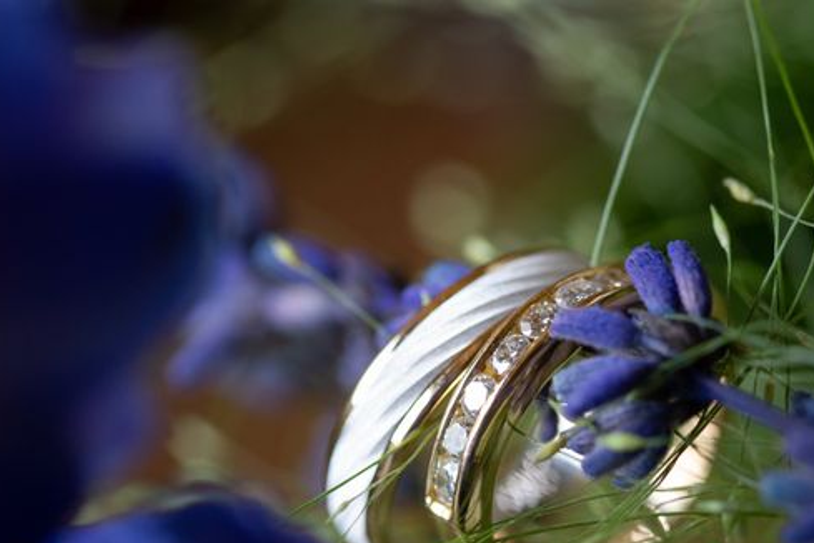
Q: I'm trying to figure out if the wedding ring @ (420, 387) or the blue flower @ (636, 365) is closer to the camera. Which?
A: Of the wedding ring @ (420, 387) and the blue flower @ (636, 365), the one in front from the camera's view is the blue flower.
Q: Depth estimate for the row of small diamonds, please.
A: Along the camera's viewing axis, the row of small diamonds is 4.3 inches out.
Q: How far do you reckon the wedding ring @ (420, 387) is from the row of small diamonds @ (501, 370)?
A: The distance of the wedding ring @ (420, 387) from the row of small diamonds @ (501, 370) is about 0.3 inches.
